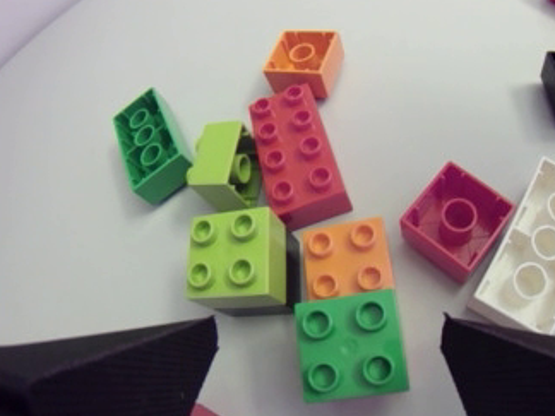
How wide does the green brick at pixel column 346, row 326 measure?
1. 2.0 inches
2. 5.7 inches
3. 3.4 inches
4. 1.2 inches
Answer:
4.
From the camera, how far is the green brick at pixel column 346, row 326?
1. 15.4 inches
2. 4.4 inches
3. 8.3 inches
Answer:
2.
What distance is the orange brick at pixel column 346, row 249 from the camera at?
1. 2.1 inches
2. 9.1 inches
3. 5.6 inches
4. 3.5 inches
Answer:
3.
